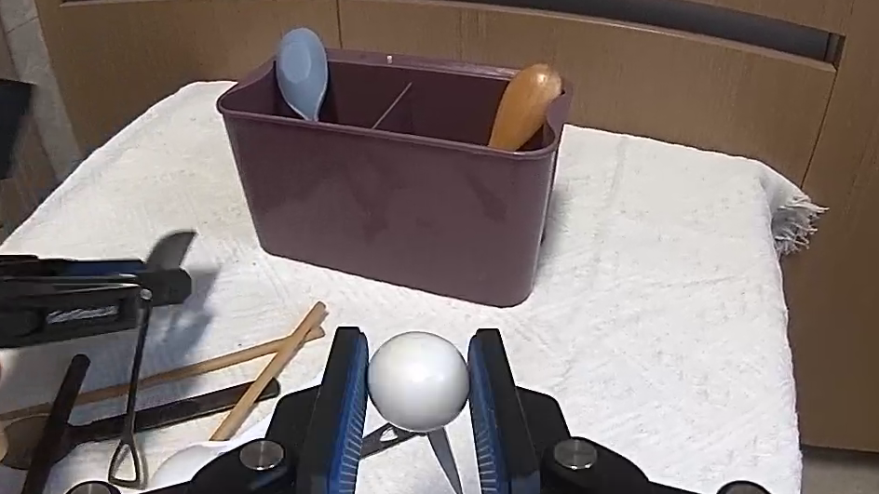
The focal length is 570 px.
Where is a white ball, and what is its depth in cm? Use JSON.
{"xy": [418, 372], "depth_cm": 10.5}
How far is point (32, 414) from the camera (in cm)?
25.3
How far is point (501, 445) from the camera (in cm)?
7.8
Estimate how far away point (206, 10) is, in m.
0.563
